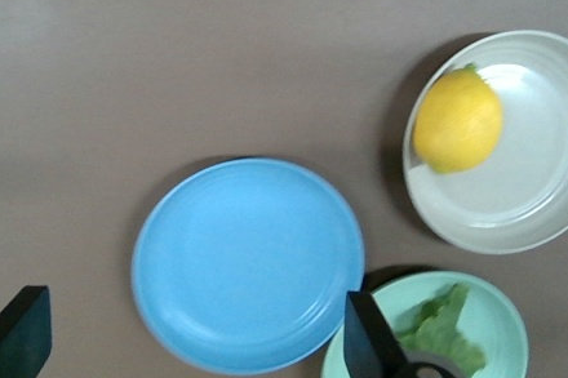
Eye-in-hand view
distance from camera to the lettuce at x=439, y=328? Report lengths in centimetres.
45.6 cm
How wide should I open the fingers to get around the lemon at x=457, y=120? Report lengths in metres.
0.075 m
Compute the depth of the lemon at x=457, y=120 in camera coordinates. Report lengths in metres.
0.382 m
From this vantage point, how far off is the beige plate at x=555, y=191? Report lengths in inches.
17.8 in
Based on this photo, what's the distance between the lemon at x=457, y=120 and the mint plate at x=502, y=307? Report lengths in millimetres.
202 mm
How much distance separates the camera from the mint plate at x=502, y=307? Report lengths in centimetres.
45.7 cm
